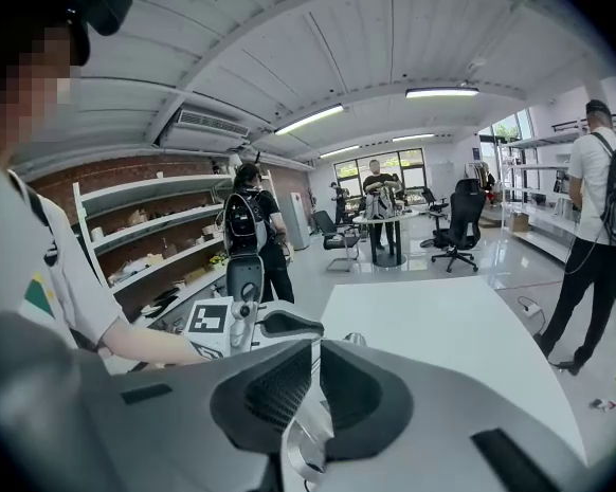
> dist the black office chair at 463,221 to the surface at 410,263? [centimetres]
approx. 99.0 centimetres
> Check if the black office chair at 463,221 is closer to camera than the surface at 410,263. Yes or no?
yes
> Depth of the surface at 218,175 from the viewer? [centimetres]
approx. 206.8 centimetres
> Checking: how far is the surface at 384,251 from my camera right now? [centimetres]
approx. 280.2 centimetres
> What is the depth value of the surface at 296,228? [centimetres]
approx. 417.2 centimetres
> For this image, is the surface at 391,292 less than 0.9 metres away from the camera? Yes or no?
yes
